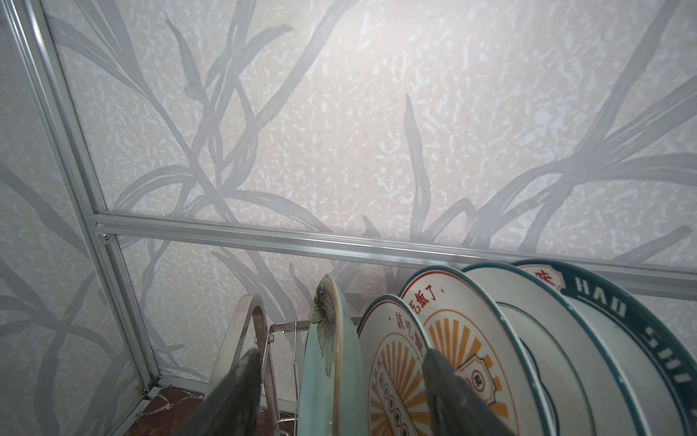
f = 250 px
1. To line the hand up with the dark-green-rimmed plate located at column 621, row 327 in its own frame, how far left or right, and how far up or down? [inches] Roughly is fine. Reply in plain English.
The gripper should go 8 inches to the right and 2 inches down.
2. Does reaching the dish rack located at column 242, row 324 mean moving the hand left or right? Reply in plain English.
Left, no doubt.
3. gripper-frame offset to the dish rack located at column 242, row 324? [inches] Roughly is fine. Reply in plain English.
Using the gripper's own axes, the move from the fingertips to the dish rack located at column 242, row 324 is 3 inches to the left, 3 inches down and 3 inches forward.
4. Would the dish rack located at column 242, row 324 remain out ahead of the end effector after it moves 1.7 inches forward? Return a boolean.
true
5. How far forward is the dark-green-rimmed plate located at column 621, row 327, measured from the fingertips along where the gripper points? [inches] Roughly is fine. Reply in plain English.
2 inches more.
